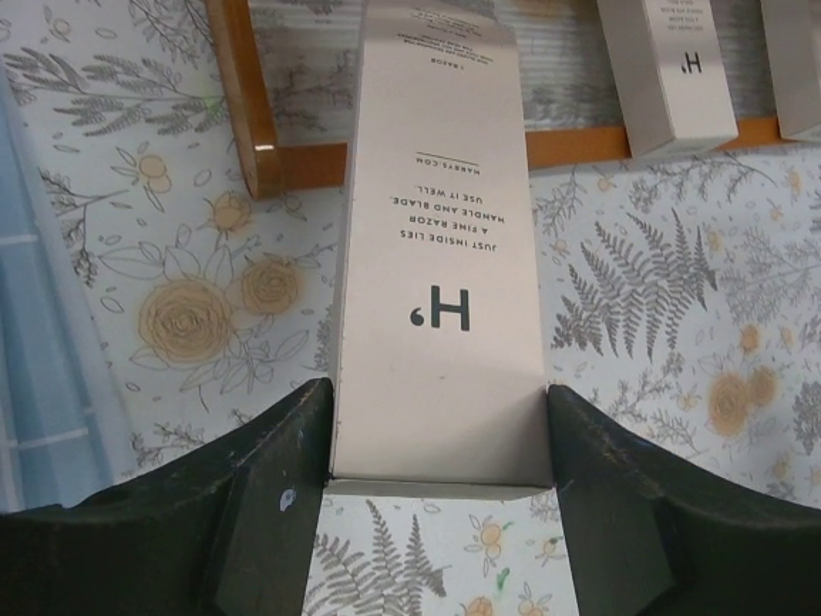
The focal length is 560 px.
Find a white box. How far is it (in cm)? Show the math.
Location: (659, 24)
Opposite edges: (615, 75), (720, 51)
Apparent size = sqrt((720 - 615)^2 + (75 - 51)^2) = 108 px
Real size: about 6.4 cm
Depth = focal length * real size / apparent size = 560 * 6.4 / 108 = 33.2 cm
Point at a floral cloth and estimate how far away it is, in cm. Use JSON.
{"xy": [722, 288], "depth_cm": 41.1}
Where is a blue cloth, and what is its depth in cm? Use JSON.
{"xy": [59, 458], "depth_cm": 22.4}
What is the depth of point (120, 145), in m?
0.246
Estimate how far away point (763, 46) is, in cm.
44.3
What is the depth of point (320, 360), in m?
0.280
